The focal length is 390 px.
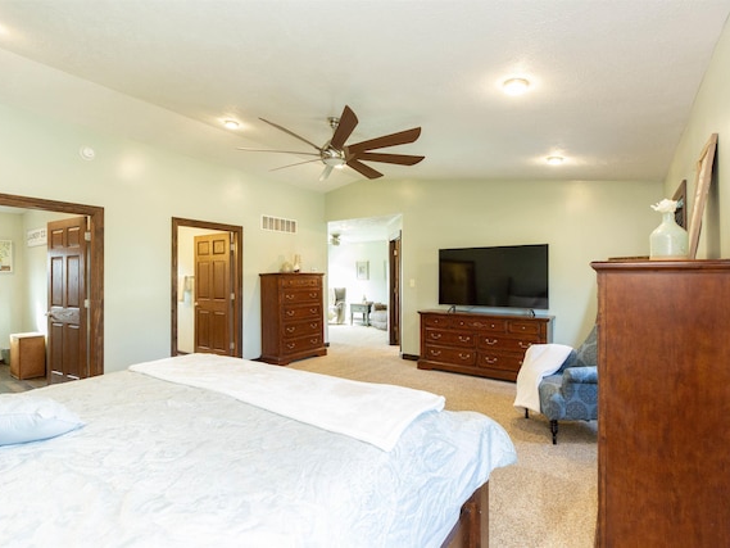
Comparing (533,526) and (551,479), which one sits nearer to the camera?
(533,526)

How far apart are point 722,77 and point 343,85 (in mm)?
2015

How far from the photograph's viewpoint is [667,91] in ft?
7.68

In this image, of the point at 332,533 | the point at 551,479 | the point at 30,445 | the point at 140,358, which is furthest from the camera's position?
the point at 140,358

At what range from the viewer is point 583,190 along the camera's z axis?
4884 mm

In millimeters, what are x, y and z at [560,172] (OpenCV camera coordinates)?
(2188, -1142, 4515)

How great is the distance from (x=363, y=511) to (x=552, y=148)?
3.51 m

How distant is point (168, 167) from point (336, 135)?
2.73 m

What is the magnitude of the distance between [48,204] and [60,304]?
1227mm

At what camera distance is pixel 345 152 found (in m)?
3.29

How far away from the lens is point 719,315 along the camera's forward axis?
1.52 meters

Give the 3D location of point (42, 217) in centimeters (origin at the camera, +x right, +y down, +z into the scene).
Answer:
(-458, -80, 541)

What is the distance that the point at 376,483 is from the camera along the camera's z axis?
122cm

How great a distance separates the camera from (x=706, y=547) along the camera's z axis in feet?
4.91

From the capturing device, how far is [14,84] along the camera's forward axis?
308 centimetres

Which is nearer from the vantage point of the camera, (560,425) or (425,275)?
(560,425)

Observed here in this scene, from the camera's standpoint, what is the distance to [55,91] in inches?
128

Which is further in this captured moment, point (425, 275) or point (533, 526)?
point (425, 275)

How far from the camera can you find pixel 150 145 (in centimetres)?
445

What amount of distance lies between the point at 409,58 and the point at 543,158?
7.64 ft

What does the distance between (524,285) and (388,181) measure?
2.64m

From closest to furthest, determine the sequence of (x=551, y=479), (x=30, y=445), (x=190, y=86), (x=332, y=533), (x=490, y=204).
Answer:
(x=332, y=533), (x=30, y=445), (x=551, y=479), (x=190, y=86), (x=490, y=204)

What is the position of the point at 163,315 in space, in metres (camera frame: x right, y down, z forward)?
(-2.39, 0.49, 4.57)
